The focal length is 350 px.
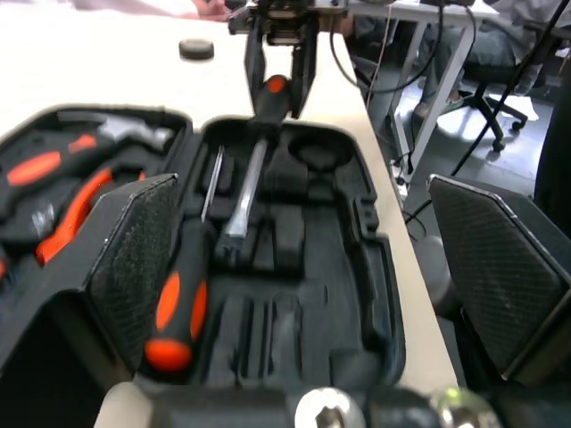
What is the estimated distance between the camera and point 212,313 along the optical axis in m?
0.20

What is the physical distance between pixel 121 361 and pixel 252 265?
0.503ft

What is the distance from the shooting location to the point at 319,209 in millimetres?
271

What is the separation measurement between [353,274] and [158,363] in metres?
0.12

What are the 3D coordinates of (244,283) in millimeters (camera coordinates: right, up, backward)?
(-26, -42, -217)

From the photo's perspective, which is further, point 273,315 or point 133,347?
point 273,315

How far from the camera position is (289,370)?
176 millimetres

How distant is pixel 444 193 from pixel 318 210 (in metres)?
0.18

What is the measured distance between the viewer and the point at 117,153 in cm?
27.9

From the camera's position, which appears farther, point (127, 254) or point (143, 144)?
point (143, 144)

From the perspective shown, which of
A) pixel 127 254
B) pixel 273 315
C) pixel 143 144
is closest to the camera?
pixel 127 254

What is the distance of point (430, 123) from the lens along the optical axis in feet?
4.89

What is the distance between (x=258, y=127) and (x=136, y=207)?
0.704 ft

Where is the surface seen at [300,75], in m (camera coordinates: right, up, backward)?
(0.012, 0.114, -0.284)

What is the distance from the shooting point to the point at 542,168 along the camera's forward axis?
1.051 feet

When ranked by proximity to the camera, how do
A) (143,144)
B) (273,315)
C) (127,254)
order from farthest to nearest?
(143,144) > (273,315) > (127,254)

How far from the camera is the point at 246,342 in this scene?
0.19m

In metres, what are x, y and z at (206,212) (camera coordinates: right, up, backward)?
(-0.053, 0.002, -0.234)

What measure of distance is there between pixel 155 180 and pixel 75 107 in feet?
0.93

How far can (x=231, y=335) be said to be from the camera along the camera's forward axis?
0.605ft

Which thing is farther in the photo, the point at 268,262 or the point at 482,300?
the point at 268,262

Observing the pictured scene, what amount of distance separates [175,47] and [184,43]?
68 millimetres

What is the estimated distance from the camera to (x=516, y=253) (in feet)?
0.21
